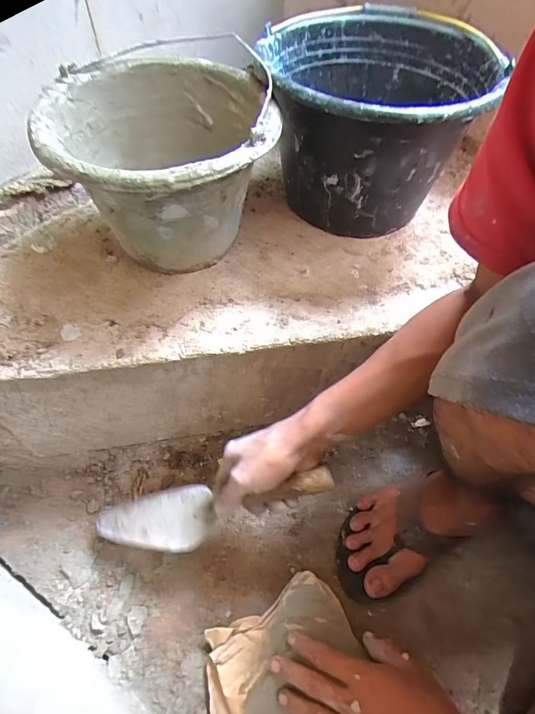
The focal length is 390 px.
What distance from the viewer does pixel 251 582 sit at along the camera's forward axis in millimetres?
502

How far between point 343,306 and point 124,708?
48.4 cm

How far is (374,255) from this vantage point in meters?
0.54

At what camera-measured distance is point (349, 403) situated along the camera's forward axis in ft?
1.33

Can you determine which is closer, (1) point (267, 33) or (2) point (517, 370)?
(2) point (517, 370)

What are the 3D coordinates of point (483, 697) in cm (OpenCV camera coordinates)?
(24.8, 39.1, 44.7)

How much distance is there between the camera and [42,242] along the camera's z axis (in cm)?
52.3

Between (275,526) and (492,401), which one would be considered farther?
(275,526)

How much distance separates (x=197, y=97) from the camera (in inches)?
19.62

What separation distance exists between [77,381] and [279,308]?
24.6cm

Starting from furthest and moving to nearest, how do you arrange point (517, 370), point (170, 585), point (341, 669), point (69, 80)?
point (170, 585), point (69, 80), point (341, 669), point (517, 370)

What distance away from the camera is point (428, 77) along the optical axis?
55.1 cm

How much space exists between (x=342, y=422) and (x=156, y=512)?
270 millimetres

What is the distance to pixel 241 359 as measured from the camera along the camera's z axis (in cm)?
45.5

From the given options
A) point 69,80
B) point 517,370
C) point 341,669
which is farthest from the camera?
point 69,80

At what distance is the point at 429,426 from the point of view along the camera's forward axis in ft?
2.09

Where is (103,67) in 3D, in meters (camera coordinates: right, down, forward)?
(-0.196, -0.345, 0.463)

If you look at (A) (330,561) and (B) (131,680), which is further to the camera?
(A) (330,561)

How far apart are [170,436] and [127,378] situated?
161 millimetres

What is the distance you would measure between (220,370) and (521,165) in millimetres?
338

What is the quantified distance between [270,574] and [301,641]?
0.10 m

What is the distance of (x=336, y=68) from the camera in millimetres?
595

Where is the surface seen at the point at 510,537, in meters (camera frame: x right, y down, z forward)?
(0.345, 0.256, 0.550)
